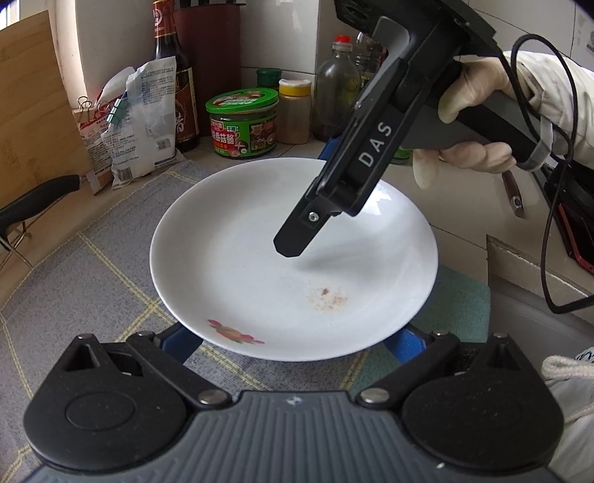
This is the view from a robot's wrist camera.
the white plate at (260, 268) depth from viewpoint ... 17 centimetres
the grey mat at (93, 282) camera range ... 21 centimetres
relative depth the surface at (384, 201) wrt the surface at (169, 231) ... 3 centimetres
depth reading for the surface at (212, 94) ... 38 centimetres
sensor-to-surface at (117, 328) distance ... 18 centimetres
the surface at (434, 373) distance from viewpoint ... 7 centimetres
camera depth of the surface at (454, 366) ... 8 centimetres
